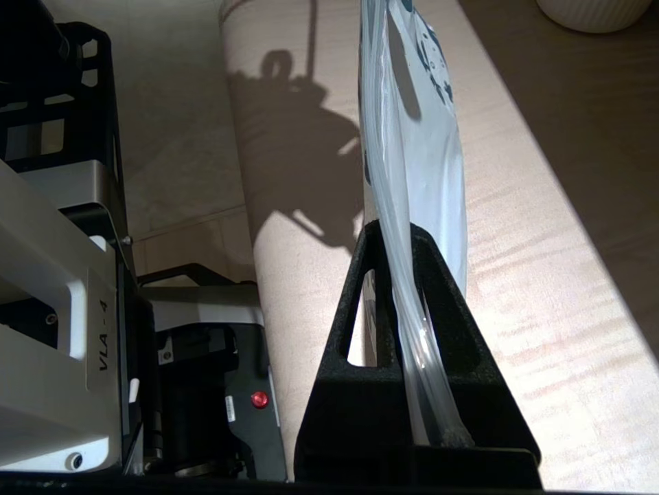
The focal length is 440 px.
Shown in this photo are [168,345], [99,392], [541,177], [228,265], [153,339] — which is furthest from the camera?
[228,265]

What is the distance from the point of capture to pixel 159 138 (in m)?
1.36

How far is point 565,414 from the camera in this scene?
0.728 feet

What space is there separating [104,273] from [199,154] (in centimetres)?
97.9

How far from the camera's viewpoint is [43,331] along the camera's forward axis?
0.39 metres

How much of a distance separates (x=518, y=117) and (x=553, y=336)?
0.16m

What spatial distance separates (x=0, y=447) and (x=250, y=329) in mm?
529

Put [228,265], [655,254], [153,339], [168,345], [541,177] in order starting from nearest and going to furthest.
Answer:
[655,254]
[541,177]
[153,339]
[168,345]
[228,265]

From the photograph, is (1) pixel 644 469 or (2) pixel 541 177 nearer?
(1) pixel 644 469

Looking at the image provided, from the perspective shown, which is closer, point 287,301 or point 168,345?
point 287,301

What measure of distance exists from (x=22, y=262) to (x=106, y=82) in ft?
0.95

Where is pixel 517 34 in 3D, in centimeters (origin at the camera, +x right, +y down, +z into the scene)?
(15.4, -17.5, 35.2)

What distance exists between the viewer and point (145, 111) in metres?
1.42

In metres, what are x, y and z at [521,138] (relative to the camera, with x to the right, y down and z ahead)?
(0.136, -0.077, 0.304)

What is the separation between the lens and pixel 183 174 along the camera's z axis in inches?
50.49

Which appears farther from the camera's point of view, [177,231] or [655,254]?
[177,231]

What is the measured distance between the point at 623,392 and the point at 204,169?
1210 millimetres

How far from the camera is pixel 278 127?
0.33 meters

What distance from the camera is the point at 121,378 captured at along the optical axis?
0.37 meters

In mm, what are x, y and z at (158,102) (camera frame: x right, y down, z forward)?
(-535, -456, 1424)

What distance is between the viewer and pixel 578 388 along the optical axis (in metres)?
0.23

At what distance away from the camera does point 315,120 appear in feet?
1.08

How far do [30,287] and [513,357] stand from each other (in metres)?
0.34
